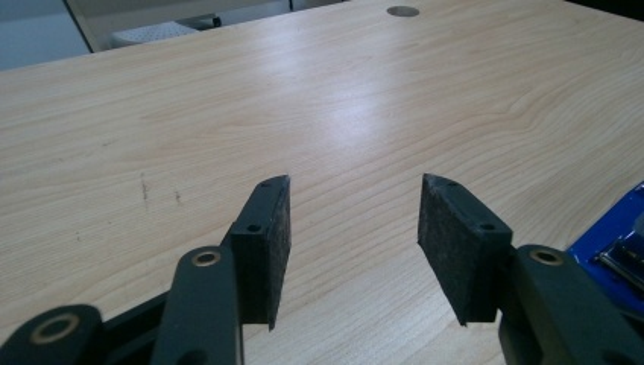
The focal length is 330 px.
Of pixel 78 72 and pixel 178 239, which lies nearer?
pixel 178 239

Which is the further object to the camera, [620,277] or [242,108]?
[242,108]

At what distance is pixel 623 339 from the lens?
4.8 centimetres

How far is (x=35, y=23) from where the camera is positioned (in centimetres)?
99.9

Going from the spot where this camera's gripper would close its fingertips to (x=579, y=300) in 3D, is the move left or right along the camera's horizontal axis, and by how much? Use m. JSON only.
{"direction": "right", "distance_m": 0.034}

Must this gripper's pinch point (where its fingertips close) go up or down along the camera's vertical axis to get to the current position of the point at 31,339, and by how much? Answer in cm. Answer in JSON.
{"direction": "down", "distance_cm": 1.7}

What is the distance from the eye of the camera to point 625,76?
0.35 metres

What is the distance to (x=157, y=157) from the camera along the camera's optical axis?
0.867ft

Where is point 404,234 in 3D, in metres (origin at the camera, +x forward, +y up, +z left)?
(0.208, -0.033, -0.052)

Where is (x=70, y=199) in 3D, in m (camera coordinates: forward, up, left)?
(0.232, -0.012, 0.178)

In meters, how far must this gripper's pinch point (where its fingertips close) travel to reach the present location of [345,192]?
0.12

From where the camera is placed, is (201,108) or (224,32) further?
(224,32)

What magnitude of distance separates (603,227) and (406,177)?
4.76 inches

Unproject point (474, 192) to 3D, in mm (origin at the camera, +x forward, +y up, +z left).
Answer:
(233, -7, -108)

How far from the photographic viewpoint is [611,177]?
241mm

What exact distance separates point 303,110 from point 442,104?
13.4cm

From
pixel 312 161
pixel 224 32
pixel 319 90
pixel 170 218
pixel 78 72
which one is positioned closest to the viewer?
pixel 170 218

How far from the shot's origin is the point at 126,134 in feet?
0.94

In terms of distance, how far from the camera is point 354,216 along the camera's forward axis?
219mm

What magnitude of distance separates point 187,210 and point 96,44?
4.217ft

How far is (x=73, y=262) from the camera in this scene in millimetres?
196

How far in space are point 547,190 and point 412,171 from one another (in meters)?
0.10

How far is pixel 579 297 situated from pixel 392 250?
0.15m

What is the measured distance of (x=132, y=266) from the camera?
19.4cm

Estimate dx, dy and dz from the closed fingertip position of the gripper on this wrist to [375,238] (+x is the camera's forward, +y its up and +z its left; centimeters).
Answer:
(9.4, -2.7, -2.4)

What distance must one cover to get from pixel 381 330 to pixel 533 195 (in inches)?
5.88

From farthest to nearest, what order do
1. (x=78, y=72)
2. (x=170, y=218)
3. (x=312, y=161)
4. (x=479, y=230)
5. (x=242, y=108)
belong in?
1. (x=78, y=72)
2. (x=242, y=108)
3. (x=312, y=161)
4. (x=170, y=218)
5. (x=479, y=230)
